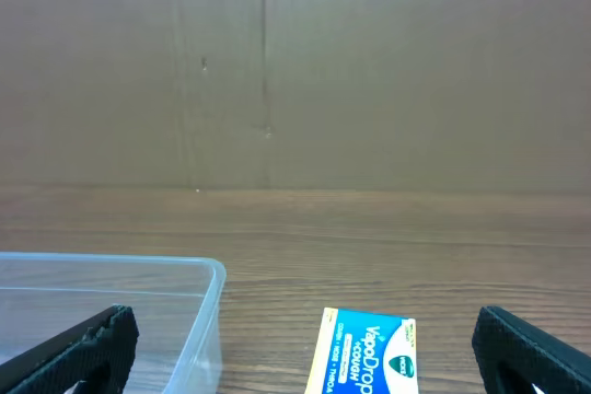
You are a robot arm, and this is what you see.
Question: Estimate the distance between the fingertips and the container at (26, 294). No need to be exact.
Answer: 320 mm

